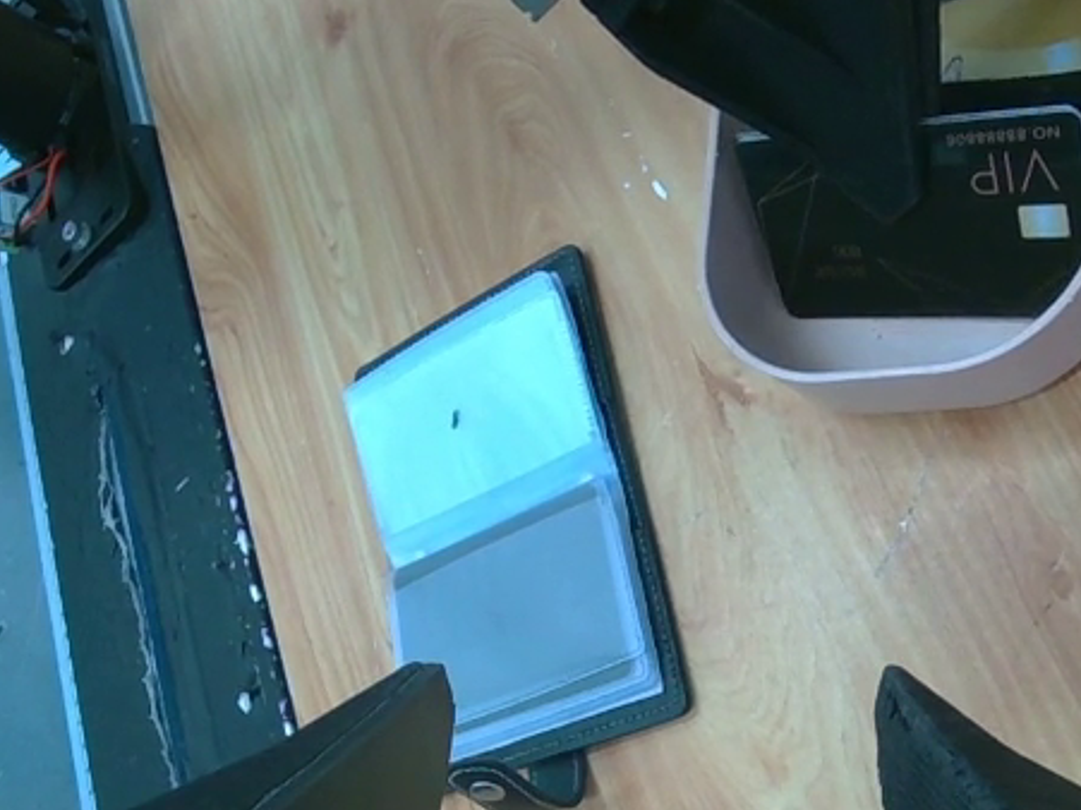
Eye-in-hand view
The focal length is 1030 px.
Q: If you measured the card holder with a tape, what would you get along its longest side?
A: approx. 0.163 metres
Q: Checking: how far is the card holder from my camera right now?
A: approx. 0.334 metres
